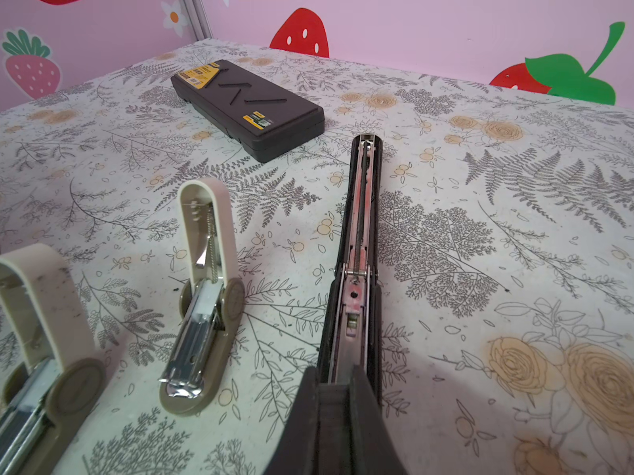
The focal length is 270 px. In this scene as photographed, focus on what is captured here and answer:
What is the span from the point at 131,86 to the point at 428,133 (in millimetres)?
476

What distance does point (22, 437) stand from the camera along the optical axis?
128mm

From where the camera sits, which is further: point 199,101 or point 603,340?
point 199,101

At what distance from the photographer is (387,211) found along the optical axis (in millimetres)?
215

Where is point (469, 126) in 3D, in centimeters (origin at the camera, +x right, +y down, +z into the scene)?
(17.1, -11.7, 28.5)

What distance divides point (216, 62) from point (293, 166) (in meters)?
0.266

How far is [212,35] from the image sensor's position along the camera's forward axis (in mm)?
652

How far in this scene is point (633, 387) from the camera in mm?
122

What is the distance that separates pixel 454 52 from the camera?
0.379 metres

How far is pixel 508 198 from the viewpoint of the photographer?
0.686ft

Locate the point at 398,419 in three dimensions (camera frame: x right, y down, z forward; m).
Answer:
(0.039, 0.082, 0.127)

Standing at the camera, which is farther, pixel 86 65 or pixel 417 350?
pixel 86 65

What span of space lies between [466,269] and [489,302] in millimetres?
24

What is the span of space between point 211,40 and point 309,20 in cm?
25.1

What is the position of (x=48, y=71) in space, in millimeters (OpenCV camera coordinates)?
(-467, -272, 493)

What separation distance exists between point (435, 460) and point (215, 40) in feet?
2.472

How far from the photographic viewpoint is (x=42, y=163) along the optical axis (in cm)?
31.6

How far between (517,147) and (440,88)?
0.151 meters

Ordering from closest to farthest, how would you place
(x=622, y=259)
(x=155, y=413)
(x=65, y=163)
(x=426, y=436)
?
(x=426, y=436) → (x=155, y=413) → (x=622, y=259) → (x=65, y=163)

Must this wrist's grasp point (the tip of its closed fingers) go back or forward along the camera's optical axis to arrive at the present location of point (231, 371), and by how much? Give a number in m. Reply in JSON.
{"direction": "forward", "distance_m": 0.055}

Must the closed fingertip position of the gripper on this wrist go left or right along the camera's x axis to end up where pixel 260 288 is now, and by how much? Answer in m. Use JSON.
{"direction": "left", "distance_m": 0.043}

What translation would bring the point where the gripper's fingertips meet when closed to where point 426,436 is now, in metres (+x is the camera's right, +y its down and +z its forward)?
(0.045, 0.038, 0.026)

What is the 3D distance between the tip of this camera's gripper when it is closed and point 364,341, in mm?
31

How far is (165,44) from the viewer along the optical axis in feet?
2.019

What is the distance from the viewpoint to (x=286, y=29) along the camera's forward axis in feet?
1.735

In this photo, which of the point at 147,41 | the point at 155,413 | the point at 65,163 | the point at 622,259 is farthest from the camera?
the point at 147,41

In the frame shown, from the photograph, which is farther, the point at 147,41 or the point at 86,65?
the point at 147,41
